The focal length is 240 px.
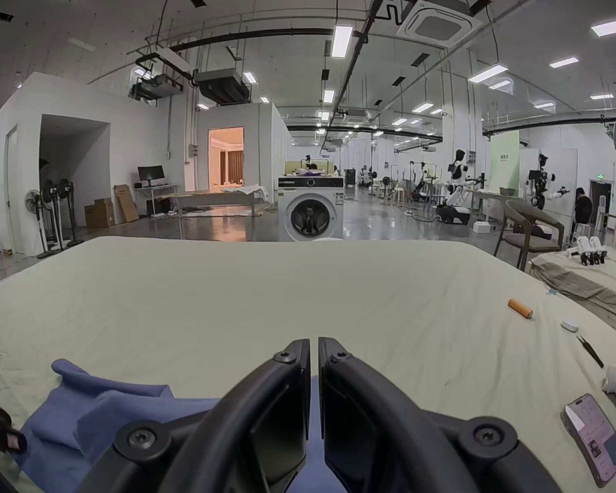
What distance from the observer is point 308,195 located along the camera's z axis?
205.6 centimetres

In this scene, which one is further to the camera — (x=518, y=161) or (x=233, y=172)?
(x=233, y=172)

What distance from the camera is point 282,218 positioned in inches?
83.84

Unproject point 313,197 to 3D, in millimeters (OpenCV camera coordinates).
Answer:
(46, -430, 2061)

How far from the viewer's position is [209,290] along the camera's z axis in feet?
1.924

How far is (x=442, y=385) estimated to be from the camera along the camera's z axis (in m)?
0.275

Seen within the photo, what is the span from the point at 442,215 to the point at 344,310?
4.709 m

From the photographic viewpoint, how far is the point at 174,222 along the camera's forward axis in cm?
464.2

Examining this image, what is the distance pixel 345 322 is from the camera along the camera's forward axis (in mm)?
457

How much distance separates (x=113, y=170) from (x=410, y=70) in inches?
391.07

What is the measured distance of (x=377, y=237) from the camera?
3361 mm

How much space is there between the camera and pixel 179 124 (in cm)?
555.9

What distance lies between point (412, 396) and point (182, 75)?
7.036 m

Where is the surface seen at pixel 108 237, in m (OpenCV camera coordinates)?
(-1.139, -0.040, 1.055)

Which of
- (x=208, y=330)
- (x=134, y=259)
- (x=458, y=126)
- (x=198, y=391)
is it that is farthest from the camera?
(x=458, y=126)

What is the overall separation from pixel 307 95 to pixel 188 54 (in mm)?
4755

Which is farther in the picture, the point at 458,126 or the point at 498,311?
the point at 458,126

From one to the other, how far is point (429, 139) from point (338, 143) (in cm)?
328.7

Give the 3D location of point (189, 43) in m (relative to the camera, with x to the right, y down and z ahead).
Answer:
(-2.465, -4.014, 3.245)

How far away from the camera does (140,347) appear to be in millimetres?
346

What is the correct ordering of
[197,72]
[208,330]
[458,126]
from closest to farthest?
[208,330] → [197,72] → [458,126]

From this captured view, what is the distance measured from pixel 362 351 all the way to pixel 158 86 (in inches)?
272.71

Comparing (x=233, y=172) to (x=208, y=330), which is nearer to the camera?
(x=208, y=330)
